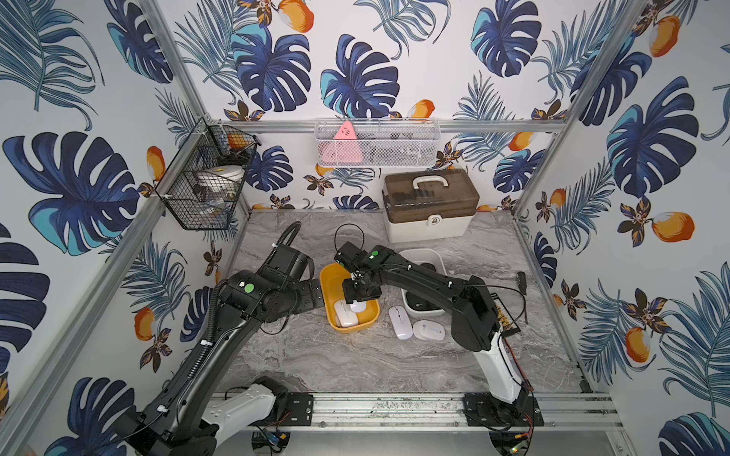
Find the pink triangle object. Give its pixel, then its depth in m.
(345, 149), 0.887 m
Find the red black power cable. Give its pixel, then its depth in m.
(530, 385), 0.797 m
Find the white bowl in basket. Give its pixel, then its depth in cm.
(235, 173), 83.7 cm
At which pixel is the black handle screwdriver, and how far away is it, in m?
(522, 275), 1.004 m
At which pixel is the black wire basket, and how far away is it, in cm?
(203, 184), 82.1 cm
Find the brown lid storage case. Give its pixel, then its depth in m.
(440, 203), 0.968 m
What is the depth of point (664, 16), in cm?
65.3
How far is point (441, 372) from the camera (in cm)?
82.8
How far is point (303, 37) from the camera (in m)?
0.765
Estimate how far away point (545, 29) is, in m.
0.755
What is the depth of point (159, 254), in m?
0.759
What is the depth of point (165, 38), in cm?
74.8
